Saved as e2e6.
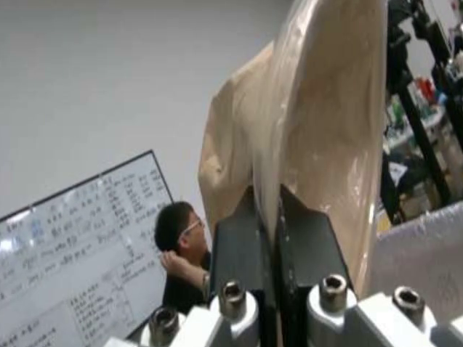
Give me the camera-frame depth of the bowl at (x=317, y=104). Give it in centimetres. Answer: The range from the camera to the bowl at (x=317, y=104) is 18 cm.
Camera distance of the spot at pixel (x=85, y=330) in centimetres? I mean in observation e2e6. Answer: The range from the camera to the spot at pixel (x=85, y=330) is 234 cm.
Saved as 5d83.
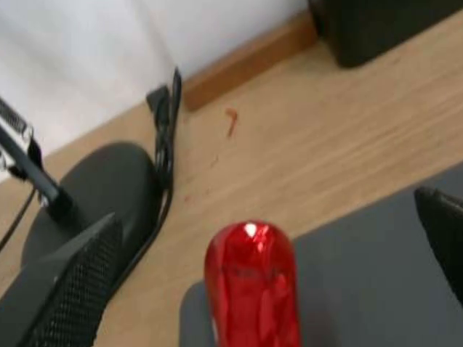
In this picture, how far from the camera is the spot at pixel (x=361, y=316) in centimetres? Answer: The spot at pixel (x=361, y=316) is at a depth of 21 cm.
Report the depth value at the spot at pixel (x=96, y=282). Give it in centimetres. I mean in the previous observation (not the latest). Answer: The distance between the lens and the spot at pixel (x=96, y=282) is 247 cm.
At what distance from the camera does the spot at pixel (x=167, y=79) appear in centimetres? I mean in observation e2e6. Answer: The spot at pixel (x=167, y=79) lies at roughly 346 cm from the camera.
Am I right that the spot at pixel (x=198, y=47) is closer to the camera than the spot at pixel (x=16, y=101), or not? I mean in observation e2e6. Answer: no
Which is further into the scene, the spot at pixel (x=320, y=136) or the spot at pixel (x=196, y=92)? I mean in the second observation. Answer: Ranking the spot at pixel (x=320, y=136) and the spot at pixel (x=196, y=92) by depth, the farther comes out as the spot at pixel (x=196, y=92).
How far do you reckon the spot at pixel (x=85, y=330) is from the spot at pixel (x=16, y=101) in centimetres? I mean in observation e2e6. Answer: The spot at pixel (x=85, y=330) and the spot at pixel (x=16, y=101) sit about 133 cm from each other.
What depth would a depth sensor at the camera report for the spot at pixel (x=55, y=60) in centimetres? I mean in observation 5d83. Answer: The spot at pixel (x=55, y=60) lies at roughly 40 cm from the camera.
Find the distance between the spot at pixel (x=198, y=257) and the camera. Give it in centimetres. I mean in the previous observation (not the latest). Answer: The distance between the camera and the spot at pixel (x=198, y=257) comes out to 188 cm.
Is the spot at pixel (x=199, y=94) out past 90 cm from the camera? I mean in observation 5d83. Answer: no
